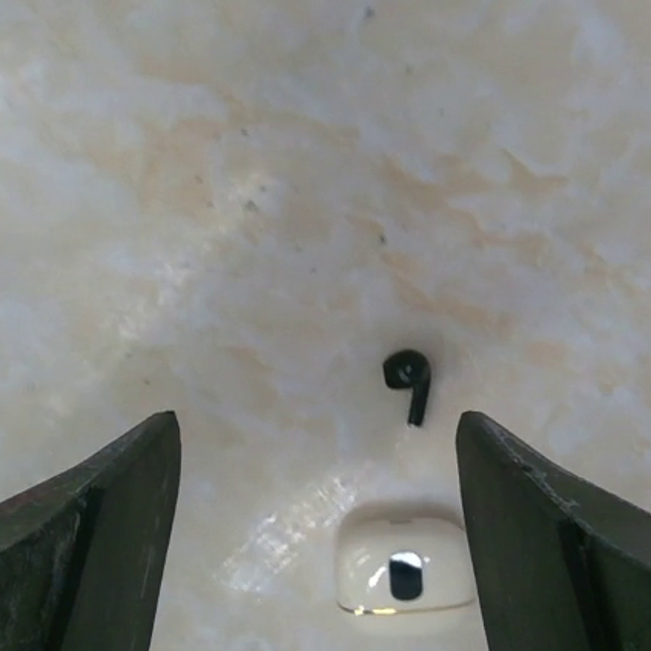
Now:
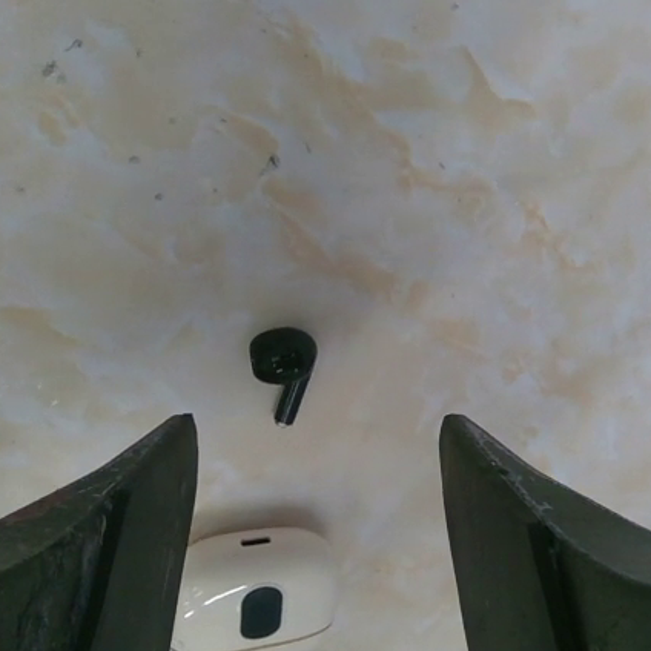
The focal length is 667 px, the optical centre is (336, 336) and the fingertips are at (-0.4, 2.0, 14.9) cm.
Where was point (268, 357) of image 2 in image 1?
[393, 370]
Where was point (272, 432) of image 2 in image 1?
[408, 433]
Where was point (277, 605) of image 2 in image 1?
[418, 573]
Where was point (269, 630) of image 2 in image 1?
[415, 593]
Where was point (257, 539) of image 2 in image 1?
[401, 520]
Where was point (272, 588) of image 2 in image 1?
[412, 560]
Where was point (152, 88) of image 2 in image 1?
[305, 206]
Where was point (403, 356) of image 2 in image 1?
[504, 372]
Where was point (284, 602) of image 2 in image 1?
[424, 571]
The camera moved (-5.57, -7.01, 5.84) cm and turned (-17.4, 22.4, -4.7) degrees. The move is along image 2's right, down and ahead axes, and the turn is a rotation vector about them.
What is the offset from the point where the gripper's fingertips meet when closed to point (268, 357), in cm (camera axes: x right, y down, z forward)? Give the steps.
In image 1: (393, 370)
Lens distortion: small
Without the rotation = (393, 370) rotated by (17.4, -22.4, 4.7) degrees = (127, 151)
Shift in y = 151 − 357 = -206 px
Pixels from centre = 151 − 336 = -185 px
Depth = (focal length × move down − pixels from centre × move ahead) ÷ shift = (667 × (-7.01) − (-185) × 5.84) ÷ (-206) = (-4675.67 − (-1080.4)) ÷ (-206) = -3595.27 ÷ (-206) = 17.5 cm
Right of the camera = (x − centre x) × depth ÷ focal length = (268 − 336) × 17.5 ÷ 667 = -1.8 cm
Down from the camera = (y − centre y) × depth ÷ focal length = (357 − 336) × 17.5 ÷ 667 = 0.6 cm
Offset = (right, down, depth) − fingertips = (-1.8, 0.6, 17.5) − (-0.4, 2.0, 14.9) = (-1.4, -1.4, 2.6) cm
Is that point where the fingertips would close? no
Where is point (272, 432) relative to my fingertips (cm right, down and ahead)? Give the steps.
In image 1: (408, 433)
Lens distortion: small
Without the rotation = (408, 433) rotated by (17.4, -22.4, 4.7) degrees = (140, 221)
Shift in y = 221 − 432 = -211 px
Pixels from centre = 221 − 336 = -115 px
Depth = (focal length × move down − pixels from centre × move ahead) ÷ shift = (667 × (-7.01) − (-115) × 5.84) ÷ (-211) = (-4675.67 − (-671.6)) ÷ (-211) = -4004.07 ÷ (-211) = 19.0 cm
Right of the camera = (x − centre x) × depth ÷ focal length = (272 − 336) × 19.0 ÷ 667 = -1.8 cm
Down from the camera = (y − centre y) × depth ÷ focal length = (432 − 336) × 19.0 ÷ 667 = 2.7 cm
Offset = (right, down, depth) − fingertips = (-1.8, 2.7, 19.0) − (-0.4, 2.0, 14.9) = (-1.4, 0.7, 4.1) cm
Is that point where the fingertips would close? no
